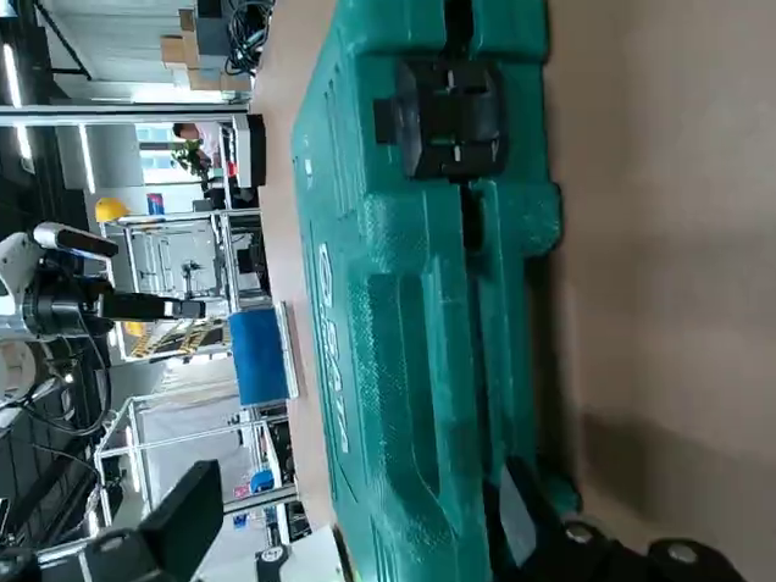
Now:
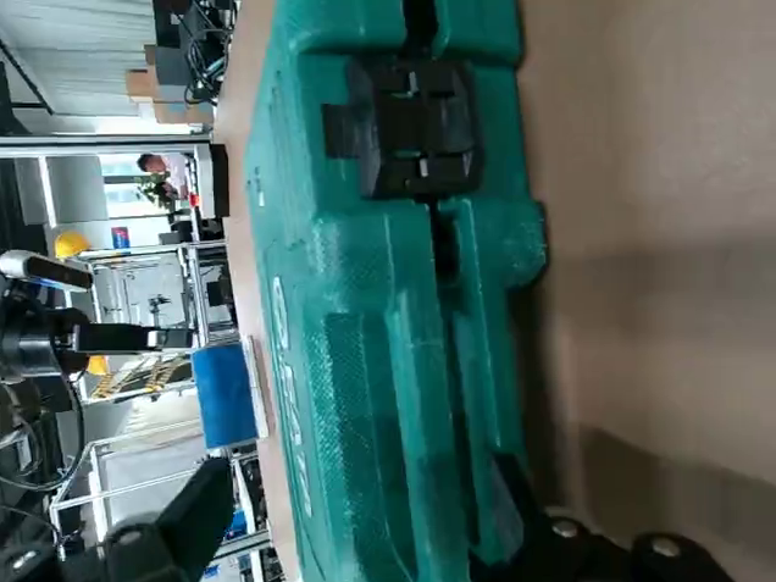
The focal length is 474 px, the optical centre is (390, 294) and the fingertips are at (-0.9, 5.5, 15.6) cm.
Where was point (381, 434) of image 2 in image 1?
[412, 378]
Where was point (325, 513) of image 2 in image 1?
[362, 444]
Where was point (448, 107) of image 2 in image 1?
[480, 102]
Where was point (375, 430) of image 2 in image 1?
[407, 374]
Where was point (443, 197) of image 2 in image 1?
[473, 178]
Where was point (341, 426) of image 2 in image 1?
[378, 370]
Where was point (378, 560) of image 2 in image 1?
[406, 483]
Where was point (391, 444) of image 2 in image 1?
[421, 385]
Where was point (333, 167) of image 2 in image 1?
[382, 152]
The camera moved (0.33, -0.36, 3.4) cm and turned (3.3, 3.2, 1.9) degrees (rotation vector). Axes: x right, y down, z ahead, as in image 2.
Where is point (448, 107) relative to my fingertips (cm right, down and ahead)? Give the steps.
Match in image 1: (480, 102)
Lens distortion: small
With the camera's turn undone = (480, 102) rotated by (-3.3, -3.2, -1.9) degrees = (445, 132)
Parallax in y = 132 - 107 = 25 px
Pixels from centre = 132 - 294 = -162 px
Depth = (focal length * move down - pixels from centre * move ahead) / parallax = (474 * (-0.36) - (-162) * 3.4) / 25 = (-170.64 - (-550.8)) / 25 = 380.16 / 25 = 15.2 cm
Right of the camera = (x - centre x) * depth / focal length = (448 - 390) * 15.2 / 474 = 1.9 cm
Down from the camera = (y - centre y) * depth / focal length = (107 - 294) * 15.2 / 474 = -6.0 cm
From the fingertips = (right, down, depth) - fingertips = (1.9, -6.0, 15.2) - (-0.9, 5.5, 15.6) = (2.8, -11.5, -0.4) cm
Between the fingers? no
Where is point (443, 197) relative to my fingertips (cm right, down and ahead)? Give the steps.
Match in image 1: (473, 178)
Lens distortion: small
With the camera's turn undone = (473, 178) rotated by (-3.3, -3.2, -1.9) degrees = (442, 205)
Parallax in y = 205 - 197 = 8 px, too small to triangulate
Estimated depth ~ 16.7 cm
Right of the camera = (x - centre x) * depth / focal length = (443 - 390) * 16.7 / 474 = 1.9 cm
Down from the camera = (y - centre y) * depth / focal length = (197 - 294) * 16.7 / 474 = -3.4 cm
From the fingertips = (right, down, depth) - fingertips = (1.9, -3.4, 16.7) - (-0.9, 5.5, 15.6) = (2.8, -8.9, 1.1) cm
Between the fingers? no
